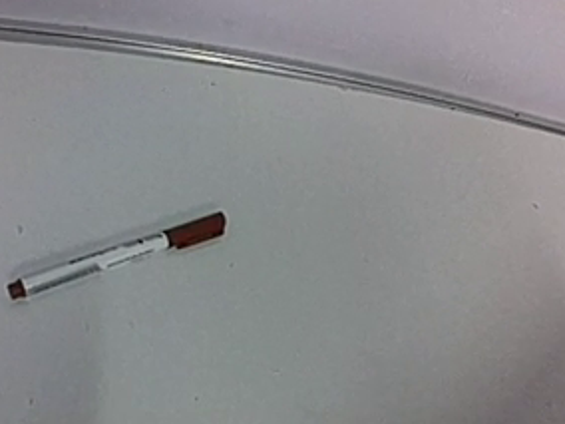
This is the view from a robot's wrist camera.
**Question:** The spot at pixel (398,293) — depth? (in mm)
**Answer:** about 447 mm

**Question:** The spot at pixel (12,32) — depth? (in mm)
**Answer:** about 513 mm

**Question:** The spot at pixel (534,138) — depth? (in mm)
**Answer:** about 609 mm

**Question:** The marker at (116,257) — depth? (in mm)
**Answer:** about 392 mm

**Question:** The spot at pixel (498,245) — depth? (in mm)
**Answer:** about 506 mm

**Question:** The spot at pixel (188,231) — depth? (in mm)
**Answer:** about 415 mm

